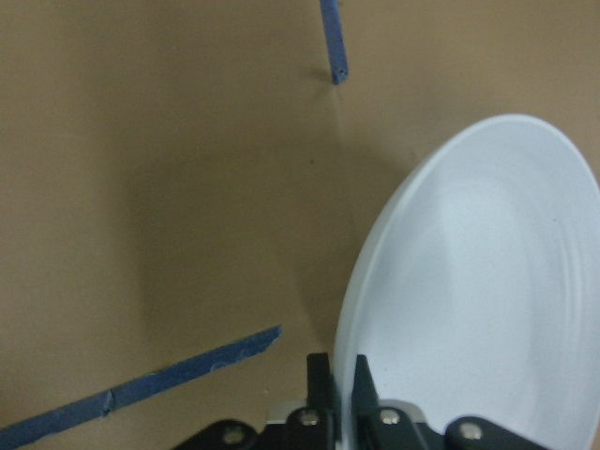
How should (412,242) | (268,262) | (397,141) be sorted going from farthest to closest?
(397,141)
(268,262)
(412,242)

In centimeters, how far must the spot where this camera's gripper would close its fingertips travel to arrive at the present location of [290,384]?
6.3

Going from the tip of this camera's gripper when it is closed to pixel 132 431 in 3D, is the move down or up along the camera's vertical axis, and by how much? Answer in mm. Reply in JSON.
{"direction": "down", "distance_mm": 31}

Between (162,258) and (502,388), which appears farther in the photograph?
(502,388)

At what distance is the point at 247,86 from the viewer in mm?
195

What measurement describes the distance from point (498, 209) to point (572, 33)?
0.173m

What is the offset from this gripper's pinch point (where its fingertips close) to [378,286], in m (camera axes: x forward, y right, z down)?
(0.008, 0.017, -0.034)

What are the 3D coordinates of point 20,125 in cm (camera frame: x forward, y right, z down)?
(16.0, -10.4, -3.8)

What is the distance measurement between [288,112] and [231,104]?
2.7 cm

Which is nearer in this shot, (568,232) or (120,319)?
(120,319)

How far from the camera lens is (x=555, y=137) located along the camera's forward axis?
0.592ft

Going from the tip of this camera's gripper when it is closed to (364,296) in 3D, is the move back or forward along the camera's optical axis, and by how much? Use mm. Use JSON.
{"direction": "back", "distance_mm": 19}

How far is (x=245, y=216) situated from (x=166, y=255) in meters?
0.039

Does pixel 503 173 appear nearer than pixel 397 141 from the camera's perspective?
Yes

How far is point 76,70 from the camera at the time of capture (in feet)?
0.545

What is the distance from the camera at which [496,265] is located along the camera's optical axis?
0.204 meters

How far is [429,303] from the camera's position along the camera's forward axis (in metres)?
0.185

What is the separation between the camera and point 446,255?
0.187 meters

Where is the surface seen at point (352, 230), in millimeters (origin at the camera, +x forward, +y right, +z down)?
(224, 26, 2)

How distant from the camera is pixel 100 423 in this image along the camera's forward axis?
181mm

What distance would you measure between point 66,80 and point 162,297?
3.70 inches

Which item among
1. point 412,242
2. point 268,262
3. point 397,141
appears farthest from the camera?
point 397,141

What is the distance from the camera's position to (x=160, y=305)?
0.613 ft

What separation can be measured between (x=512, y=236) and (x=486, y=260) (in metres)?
0.019

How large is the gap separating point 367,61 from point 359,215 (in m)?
0.078

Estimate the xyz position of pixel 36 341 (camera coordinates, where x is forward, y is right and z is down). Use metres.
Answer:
(0.168, -0.103, 0.045)

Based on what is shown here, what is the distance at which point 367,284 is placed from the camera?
0.467 ft
